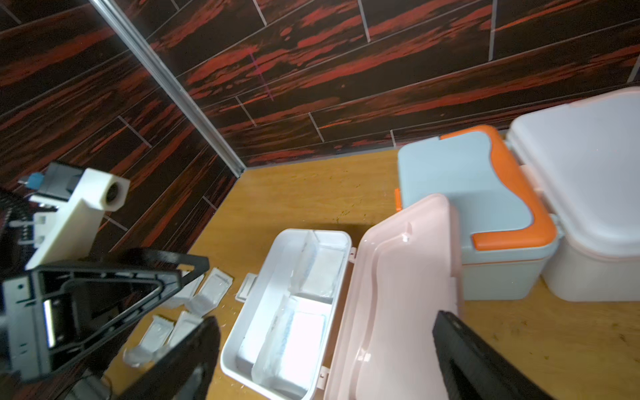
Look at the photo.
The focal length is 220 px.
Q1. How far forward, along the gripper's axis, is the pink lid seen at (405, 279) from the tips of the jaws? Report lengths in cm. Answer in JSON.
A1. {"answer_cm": 13.0}

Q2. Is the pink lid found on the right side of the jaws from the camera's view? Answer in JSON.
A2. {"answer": true}

